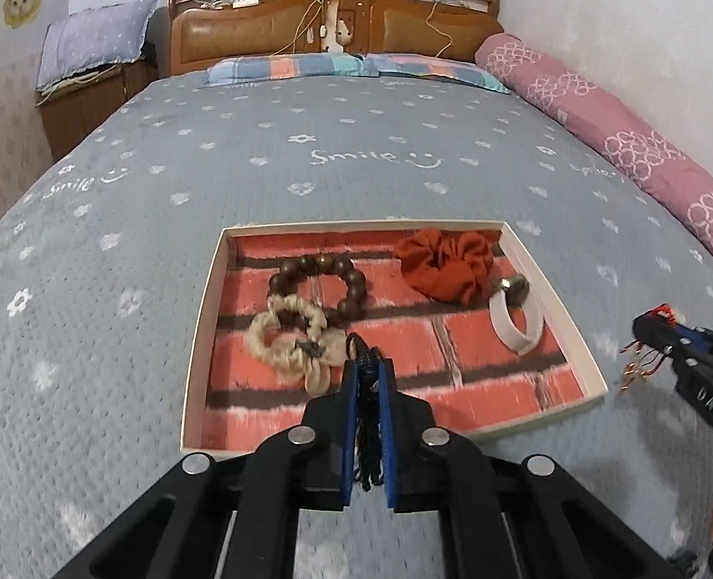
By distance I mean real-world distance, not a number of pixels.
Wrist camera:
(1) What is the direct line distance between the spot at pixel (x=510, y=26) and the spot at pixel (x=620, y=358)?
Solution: 74.7in
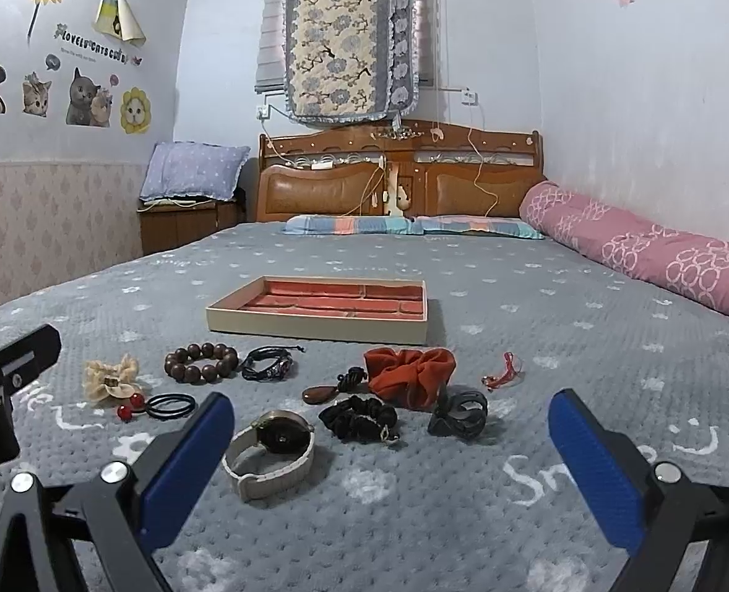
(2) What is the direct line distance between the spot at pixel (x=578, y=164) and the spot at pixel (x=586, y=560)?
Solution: 76.8in
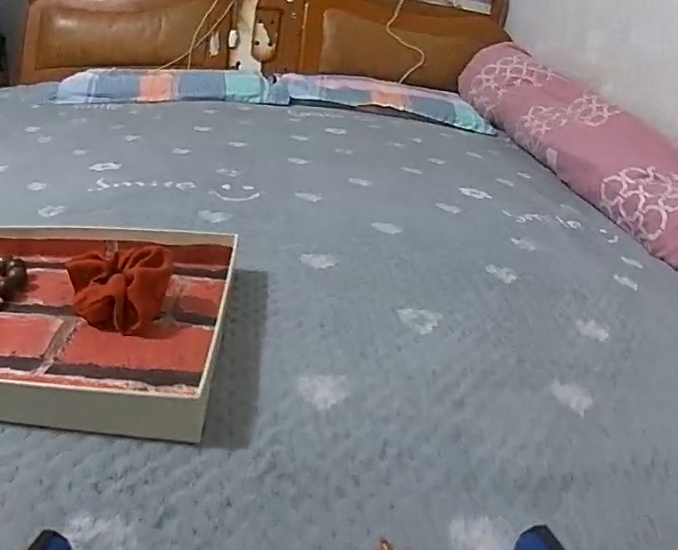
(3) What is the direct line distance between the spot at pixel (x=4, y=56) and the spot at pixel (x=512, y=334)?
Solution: 81.7in
